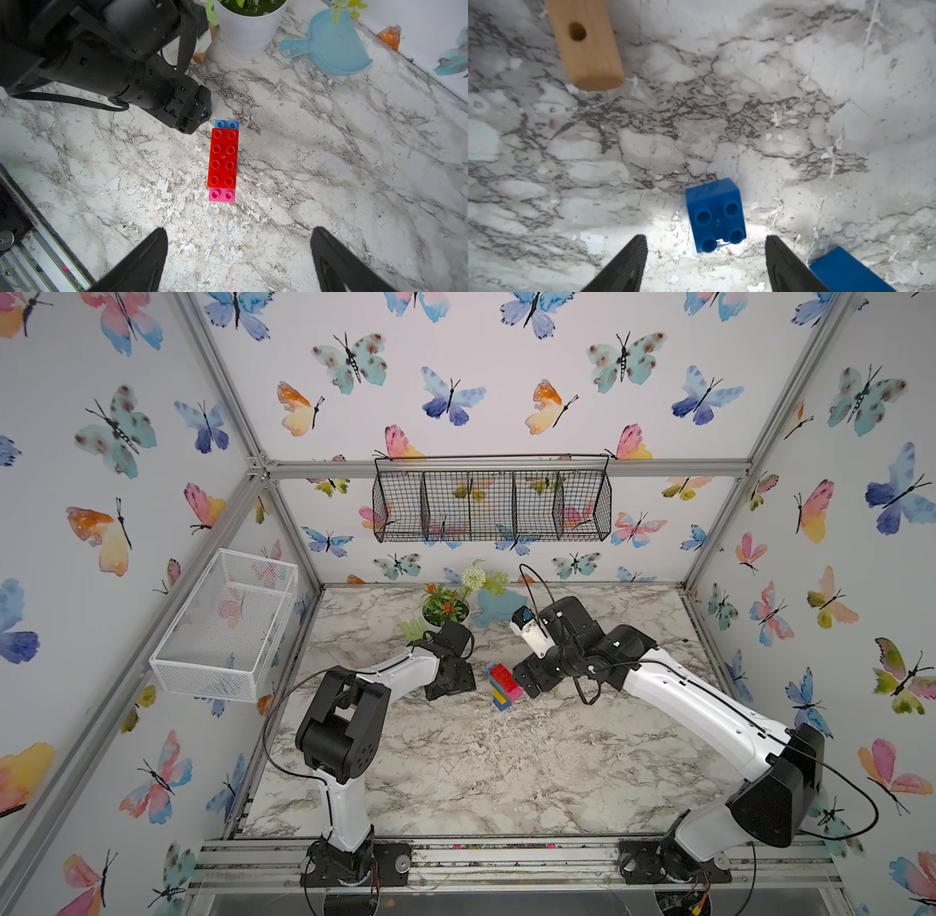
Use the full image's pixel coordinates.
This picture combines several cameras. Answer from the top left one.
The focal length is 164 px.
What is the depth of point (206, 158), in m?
0.32
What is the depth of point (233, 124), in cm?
20.9
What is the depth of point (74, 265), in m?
0.28
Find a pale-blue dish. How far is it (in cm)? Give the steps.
Pixel: (329, 48)
Endpoints: (309, 23), (335, 75)
Apparent span = √((335 − 309)² + (75 − 23)²) = 58 px
Actual span ≈ 11.8 cm
Distance = focal length × actual span ÷ apparent span = 164 × 11.8 ÷ 58 = 33.4 cm
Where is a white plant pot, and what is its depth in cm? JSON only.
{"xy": [247, 27], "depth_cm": 25.2}
